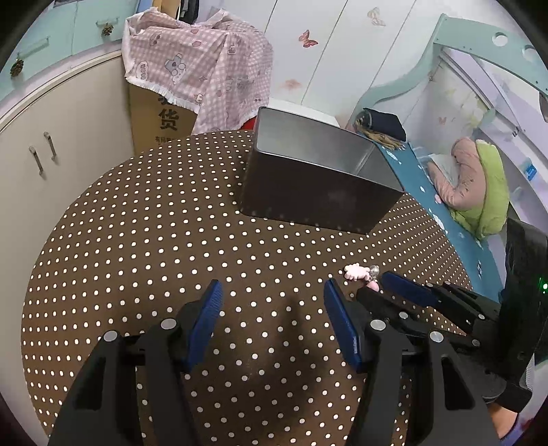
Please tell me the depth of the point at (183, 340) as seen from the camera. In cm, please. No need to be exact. ~7 centimetres
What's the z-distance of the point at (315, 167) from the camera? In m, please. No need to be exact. ~0.15 metres
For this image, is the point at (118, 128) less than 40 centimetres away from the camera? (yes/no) no
